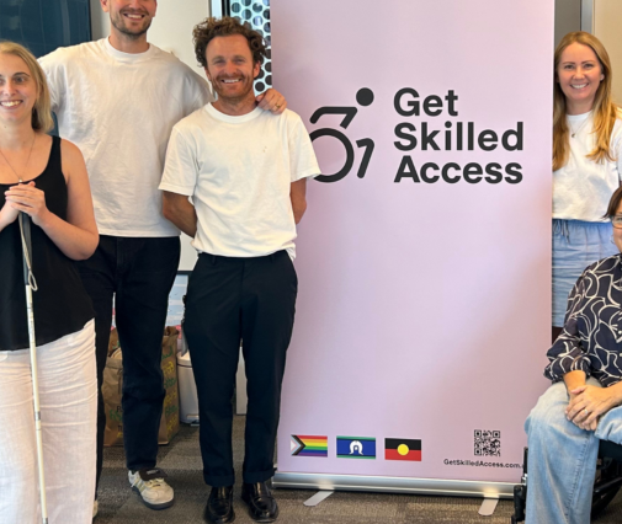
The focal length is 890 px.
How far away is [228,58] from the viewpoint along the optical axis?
9.11ft

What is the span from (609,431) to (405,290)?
927 mm

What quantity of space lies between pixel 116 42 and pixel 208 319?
976 mm

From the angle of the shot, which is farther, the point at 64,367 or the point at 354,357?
the point at 354,357

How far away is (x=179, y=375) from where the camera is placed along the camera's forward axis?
4.05 meters

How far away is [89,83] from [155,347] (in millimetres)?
937

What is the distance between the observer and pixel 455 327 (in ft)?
10.1

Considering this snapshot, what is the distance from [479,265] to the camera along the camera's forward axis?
303cm

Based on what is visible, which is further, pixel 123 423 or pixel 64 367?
pixel 123 423

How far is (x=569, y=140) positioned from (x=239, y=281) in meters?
1.19

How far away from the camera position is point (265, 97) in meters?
2.88

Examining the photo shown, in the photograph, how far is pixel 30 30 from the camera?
439 centimetres

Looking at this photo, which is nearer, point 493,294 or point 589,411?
point 589,411

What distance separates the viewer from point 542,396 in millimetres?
2649

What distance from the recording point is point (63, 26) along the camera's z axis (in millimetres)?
4349

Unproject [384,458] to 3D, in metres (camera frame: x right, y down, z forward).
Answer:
(0.27, 0.70, 3.23)

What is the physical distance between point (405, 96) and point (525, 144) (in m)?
0.44

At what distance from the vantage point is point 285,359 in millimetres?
3091

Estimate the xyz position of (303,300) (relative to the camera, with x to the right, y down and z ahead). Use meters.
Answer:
(-0.02, 0.13, 3.18)

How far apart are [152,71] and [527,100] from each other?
1.27m

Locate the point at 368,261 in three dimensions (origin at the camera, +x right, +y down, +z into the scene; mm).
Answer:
(205, -4, 3107)
